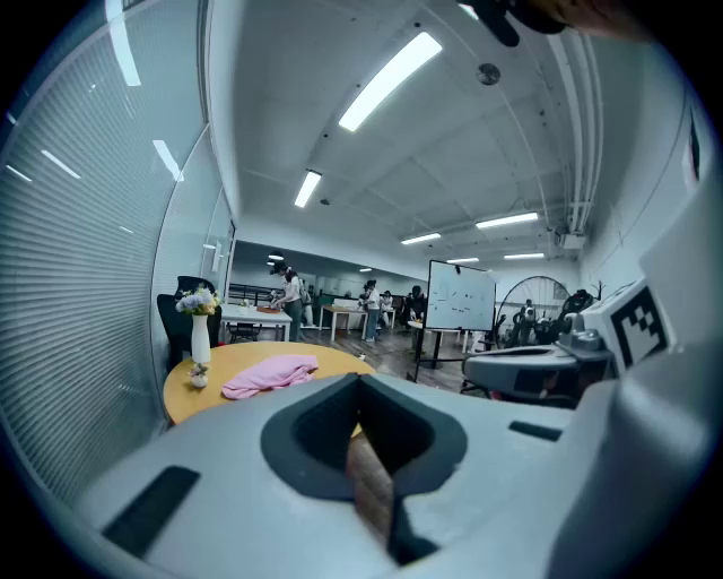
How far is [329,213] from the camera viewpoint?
4411 mm

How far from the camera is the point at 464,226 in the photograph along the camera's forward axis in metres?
4.23

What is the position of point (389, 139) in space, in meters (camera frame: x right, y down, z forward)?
(0.497, -2.439, 2.232)

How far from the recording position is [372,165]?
2881 millimetres

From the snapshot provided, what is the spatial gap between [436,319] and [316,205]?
12.997 feet

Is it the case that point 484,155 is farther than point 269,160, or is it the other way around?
point 269,160

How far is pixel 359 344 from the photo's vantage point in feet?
12.59

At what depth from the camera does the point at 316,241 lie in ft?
14.52

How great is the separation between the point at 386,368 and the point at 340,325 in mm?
2286

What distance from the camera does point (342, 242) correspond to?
4.76m

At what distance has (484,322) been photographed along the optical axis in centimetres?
214.2

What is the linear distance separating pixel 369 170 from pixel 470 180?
6.695ft

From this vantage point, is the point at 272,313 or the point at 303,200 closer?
the point at 272,313

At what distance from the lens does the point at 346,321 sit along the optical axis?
4.74 metres

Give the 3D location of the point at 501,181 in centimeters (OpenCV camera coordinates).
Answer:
(279.1, -211.1, 242.6)

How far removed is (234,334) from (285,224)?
9.638 feet

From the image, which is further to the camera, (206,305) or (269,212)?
(269,212)

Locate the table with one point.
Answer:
(186, 387)
